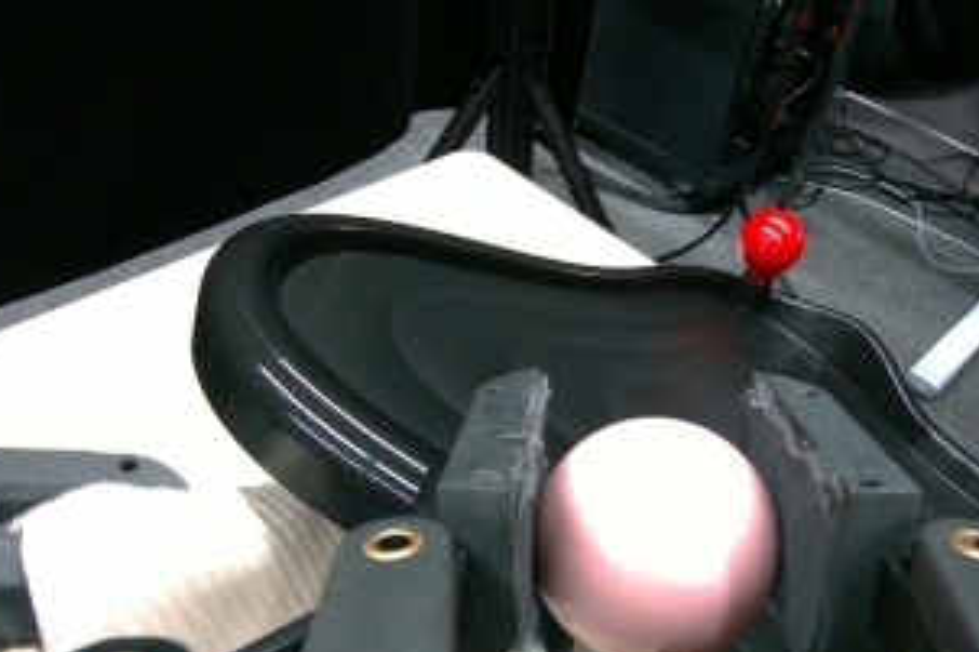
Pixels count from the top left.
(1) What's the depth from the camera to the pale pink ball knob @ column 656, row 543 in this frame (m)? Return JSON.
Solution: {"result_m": 0.079}
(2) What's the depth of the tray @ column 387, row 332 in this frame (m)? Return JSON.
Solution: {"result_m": 0.176}
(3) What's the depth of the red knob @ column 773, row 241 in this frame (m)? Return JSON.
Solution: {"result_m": 0.324}
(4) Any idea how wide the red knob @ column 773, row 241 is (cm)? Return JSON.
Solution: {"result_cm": 2.9}
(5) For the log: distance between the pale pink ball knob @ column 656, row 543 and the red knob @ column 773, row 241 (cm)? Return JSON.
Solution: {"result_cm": 27.2}
